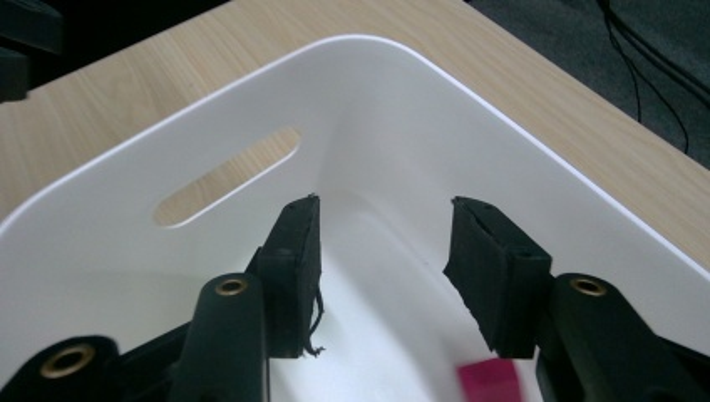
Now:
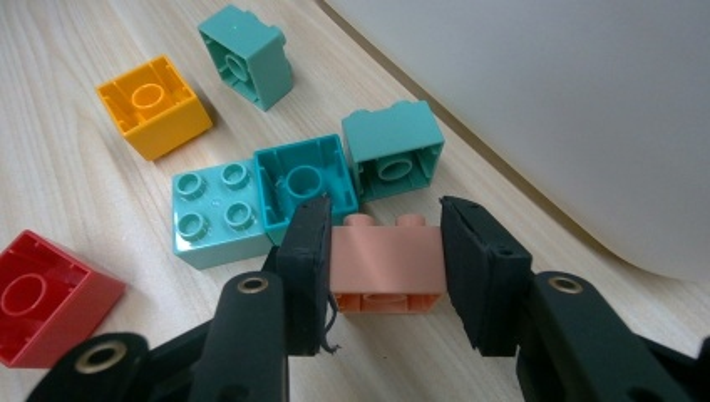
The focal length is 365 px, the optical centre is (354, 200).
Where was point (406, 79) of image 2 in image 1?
out of view
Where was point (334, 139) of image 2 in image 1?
out of view
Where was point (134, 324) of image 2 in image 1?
out of view
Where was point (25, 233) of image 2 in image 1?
out of view
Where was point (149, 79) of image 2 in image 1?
out of view
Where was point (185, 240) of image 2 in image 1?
out of view
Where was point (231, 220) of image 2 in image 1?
out of view
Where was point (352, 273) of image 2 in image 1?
out of view
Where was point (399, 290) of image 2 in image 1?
out of view
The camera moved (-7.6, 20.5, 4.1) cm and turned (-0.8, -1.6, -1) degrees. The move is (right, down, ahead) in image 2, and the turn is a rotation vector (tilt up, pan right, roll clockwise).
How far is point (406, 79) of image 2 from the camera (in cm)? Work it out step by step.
Match in image 1: out of view, so can't triangulate
Estimated depth ≈ 17.5 cm
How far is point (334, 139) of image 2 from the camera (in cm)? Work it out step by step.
Match in image 1: out of view, so can't triangulate
Estimated depth ≈ 13.3 cm
